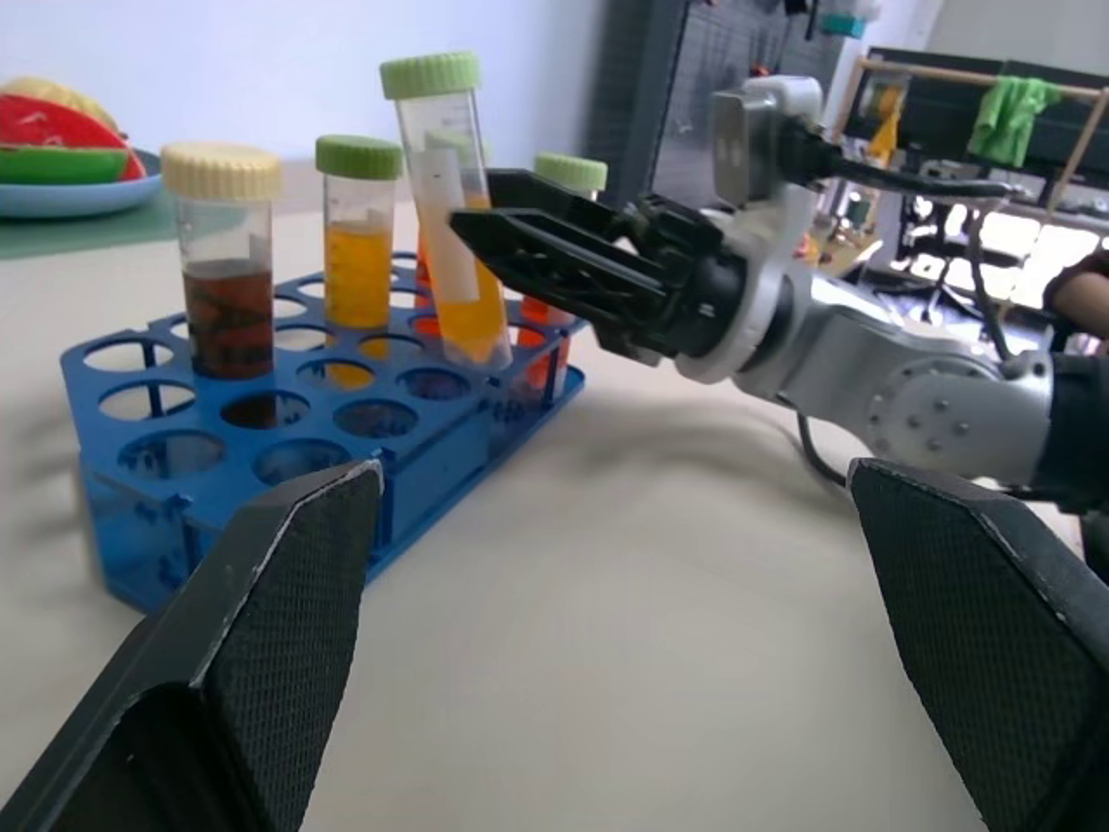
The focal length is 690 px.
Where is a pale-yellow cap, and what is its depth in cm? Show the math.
Pixel: (198, 169)
Opposite edges: (162, 171), (279, 171)
Span in pixels = 279 - 162 = 117 px
Physical span ≈ 3.5 cm
Distance from the camera = focal length × physical span / span in pixels = 690 × 3.5 / 117 = 20.6 cm
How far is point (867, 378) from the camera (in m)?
0.291
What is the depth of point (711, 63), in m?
1.138
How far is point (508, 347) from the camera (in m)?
0.297
